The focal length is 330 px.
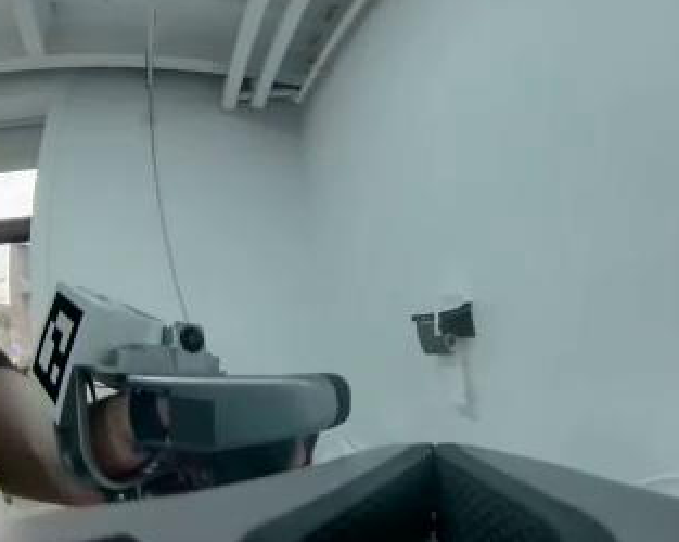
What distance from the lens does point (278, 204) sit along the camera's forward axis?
198.6 centimetres

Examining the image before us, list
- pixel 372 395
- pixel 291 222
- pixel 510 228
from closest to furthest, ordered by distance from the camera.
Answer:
pixel 510 228 < pixel 372 395 < pixel 291 222

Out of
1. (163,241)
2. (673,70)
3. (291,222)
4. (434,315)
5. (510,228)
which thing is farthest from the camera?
(291,222)

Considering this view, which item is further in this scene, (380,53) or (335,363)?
(335,363)

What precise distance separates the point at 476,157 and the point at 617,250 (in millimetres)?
482

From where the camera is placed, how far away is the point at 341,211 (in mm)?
1631

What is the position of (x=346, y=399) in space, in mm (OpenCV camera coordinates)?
(1, 54, 133)

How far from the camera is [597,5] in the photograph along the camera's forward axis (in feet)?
1.56

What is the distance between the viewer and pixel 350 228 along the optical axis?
61.31 inches

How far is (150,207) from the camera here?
5.682ft

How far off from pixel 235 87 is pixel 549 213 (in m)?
1.85

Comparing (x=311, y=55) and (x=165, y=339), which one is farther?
(x=311, y=55)

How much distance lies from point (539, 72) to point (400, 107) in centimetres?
59.1

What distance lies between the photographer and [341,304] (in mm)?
1689

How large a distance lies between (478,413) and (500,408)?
0.10 metres

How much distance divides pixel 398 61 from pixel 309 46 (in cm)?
112.0

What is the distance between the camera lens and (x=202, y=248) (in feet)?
5.84

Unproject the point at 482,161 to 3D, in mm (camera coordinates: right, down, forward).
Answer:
(391, -317, 837)

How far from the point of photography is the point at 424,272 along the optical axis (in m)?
1.10

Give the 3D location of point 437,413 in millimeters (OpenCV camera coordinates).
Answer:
(333, 516, 1078)

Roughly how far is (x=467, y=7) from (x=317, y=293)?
1.56 meters

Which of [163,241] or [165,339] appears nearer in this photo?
[165,339]

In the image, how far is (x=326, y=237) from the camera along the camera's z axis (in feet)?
5.93
